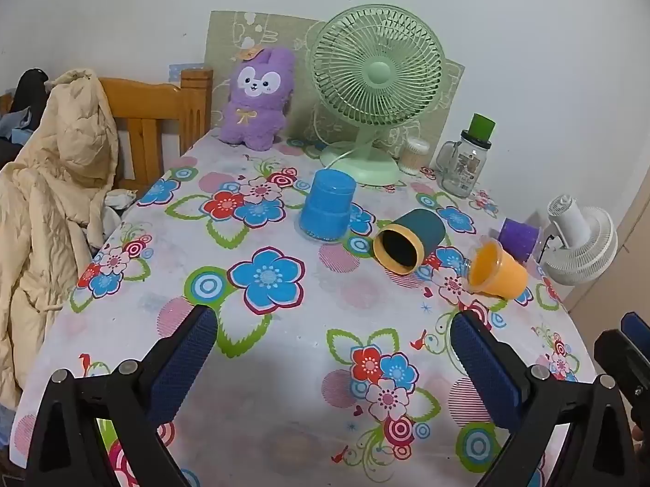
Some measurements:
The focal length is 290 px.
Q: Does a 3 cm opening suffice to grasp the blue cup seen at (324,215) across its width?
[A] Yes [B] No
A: B
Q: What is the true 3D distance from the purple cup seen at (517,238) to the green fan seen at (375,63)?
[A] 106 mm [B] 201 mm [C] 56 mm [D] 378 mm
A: D
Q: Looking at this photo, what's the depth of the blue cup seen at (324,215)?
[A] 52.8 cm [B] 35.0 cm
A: B
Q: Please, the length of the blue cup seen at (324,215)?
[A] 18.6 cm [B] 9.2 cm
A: B
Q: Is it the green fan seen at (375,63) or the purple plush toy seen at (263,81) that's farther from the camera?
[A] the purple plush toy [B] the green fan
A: A
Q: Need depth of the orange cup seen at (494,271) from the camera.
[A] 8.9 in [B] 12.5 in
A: B
